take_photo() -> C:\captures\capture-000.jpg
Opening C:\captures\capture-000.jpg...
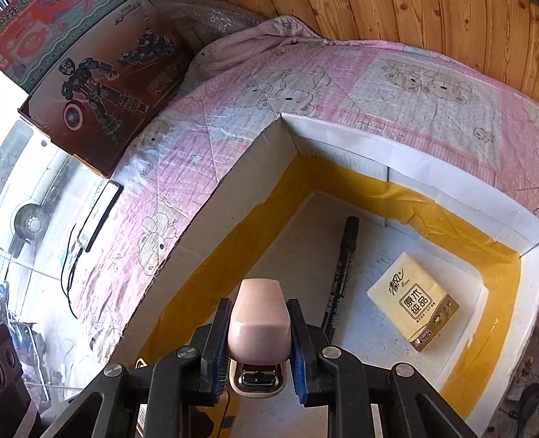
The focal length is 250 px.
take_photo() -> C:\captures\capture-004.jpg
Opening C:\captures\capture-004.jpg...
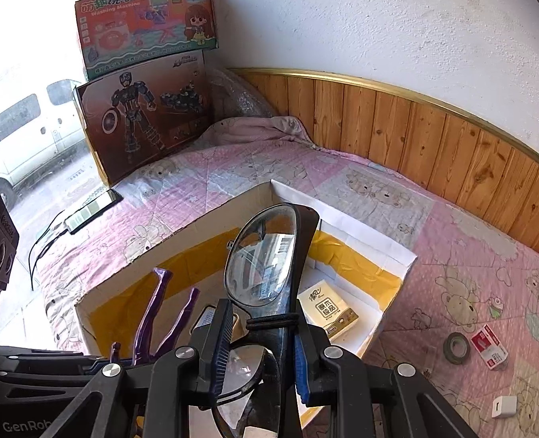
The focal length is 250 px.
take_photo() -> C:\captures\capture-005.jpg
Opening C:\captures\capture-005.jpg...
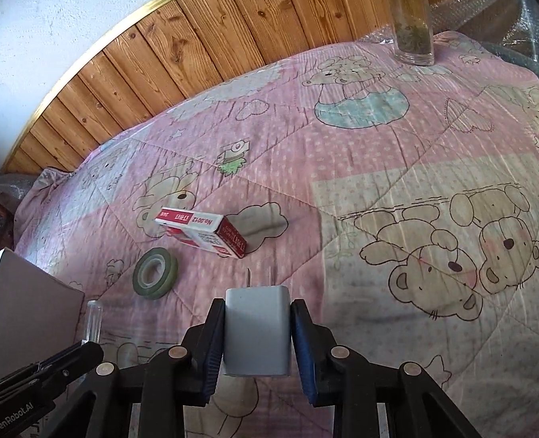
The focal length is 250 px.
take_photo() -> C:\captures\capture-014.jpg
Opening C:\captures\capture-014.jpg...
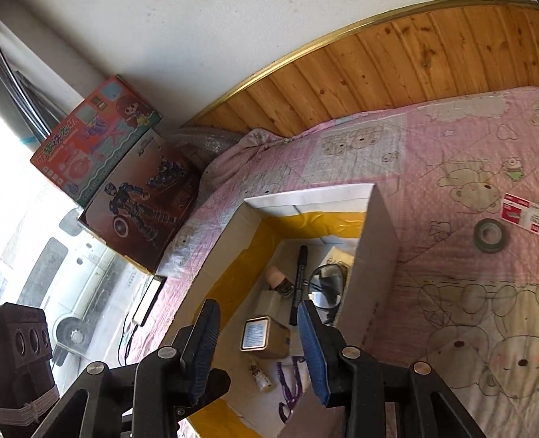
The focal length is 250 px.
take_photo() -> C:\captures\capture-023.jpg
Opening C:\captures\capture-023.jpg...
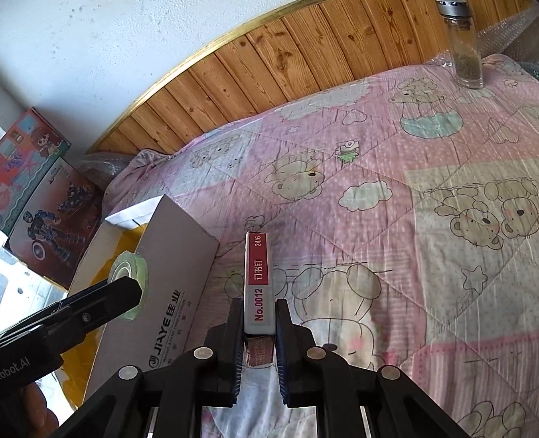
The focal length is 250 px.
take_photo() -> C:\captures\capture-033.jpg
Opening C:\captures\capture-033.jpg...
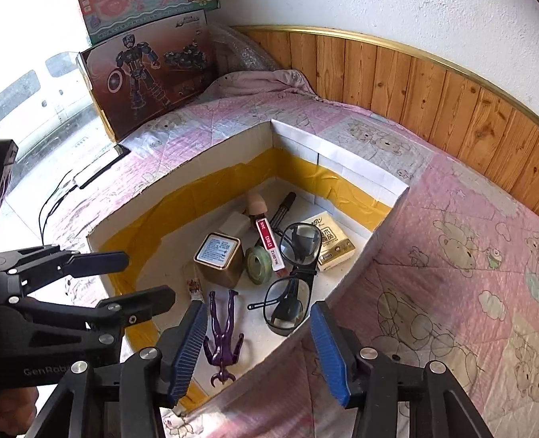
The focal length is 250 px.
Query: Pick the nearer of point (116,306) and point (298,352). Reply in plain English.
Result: point (116,306)
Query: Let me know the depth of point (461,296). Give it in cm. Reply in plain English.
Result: Point (461,296) sits about 26.5 centimeters away.
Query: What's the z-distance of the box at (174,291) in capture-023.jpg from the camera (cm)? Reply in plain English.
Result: About 28.4 centimeters.
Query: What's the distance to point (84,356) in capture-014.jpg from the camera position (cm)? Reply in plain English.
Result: Depth: 305.0 centimeters.
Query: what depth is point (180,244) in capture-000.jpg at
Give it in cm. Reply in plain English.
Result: About 16.4 centimeters.
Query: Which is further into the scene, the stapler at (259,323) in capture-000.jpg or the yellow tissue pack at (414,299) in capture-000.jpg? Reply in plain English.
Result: The yellow tissue pack is deeper.
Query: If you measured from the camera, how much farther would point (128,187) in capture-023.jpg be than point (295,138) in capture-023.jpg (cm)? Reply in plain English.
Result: Approximately 32.0 centimeters.
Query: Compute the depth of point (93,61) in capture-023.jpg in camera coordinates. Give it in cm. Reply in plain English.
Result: Approximately 48.8 centimeters.
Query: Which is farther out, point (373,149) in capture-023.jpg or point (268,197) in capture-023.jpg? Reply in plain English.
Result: Point (268,197) in capture-023.jpg, it's more distant.
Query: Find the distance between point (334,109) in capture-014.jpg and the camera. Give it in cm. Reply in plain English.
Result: 61.1 centimeters or so.
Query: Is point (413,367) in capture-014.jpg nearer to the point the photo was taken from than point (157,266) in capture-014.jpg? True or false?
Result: True.
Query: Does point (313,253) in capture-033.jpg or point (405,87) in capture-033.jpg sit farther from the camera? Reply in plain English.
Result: Probably point (405,87) in capture-033.jpg.
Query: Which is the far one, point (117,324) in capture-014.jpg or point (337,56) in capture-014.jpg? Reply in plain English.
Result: That's point (117,324) in capture-014.jpg.
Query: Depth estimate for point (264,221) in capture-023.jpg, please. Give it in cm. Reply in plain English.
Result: 35.3 centimeters.
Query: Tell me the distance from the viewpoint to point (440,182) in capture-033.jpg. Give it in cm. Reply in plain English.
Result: Maybe 42.4 centimeters.
